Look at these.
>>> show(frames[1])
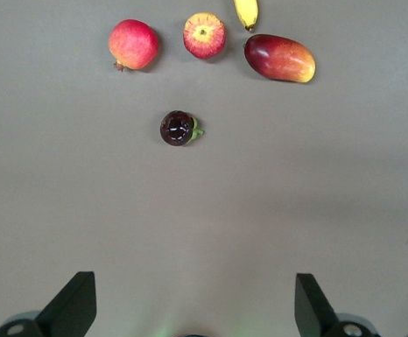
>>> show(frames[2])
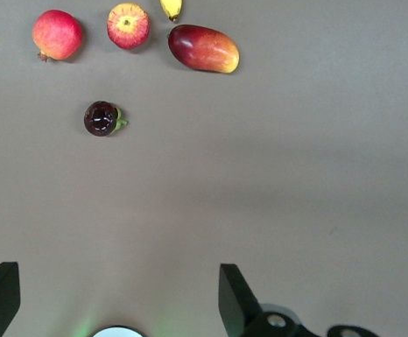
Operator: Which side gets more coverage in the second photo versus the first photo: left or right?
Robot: right
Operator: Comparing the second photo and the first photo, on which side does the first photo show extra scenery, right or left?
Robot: left
